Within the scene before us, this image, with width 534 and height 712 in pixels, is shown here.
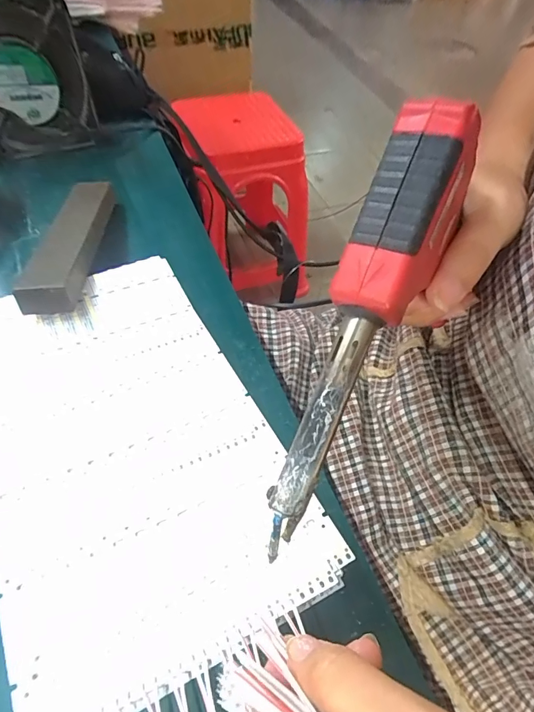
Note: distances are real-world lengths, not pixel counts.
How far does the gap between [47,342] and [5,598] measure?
5.91 inches

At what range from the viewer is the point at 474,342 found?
0.786ft

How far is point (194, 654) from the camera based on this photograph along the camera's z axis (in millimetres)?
159

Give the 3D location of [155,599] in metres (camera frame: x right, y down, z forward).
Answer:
(-0.052, 0.114, 0.172)

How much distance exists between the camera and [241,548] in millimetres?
189

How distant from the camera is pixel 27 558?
180 millimetres

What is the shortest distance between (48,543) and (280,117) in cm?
113.8

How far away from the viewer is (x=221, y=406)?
0.788 ft

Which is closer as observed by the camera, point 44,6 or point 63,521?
point 63,521

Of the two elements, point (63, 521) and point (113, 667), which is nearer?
point (113, 667)

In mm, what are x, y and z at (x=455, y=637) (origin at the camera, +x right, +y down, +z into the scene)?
(130, 196, 252)

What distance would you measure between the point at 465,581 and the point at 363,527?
74 mm

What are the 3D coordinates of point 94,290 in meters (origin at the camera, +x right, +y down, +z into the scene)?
(-0.122, -0.042, 0.295)

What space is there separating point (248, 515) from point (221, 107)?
44.41 inches

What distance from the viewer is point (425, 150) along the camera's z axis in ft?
0.511

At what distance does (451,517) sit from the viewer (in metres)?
0.250

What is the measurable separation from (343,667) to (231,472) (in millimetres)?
111

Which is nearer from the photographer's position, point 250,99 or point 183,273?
point 183,273

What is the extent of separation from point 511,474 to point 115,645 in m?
0.237

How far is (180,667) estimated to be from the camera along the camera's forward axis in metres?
0.155

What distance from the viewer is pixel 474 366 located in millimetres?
238

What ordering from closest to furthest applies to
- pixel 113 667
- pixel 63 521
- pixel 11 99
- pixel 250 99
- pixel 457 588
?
pixel 113 667 → pixel 63 521 → pixel 457 588 → pixel 11 99 → pixel 250 99

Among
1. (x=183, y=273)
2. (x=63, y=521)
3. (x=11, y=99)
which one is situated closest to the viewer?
(x=63, y=521)
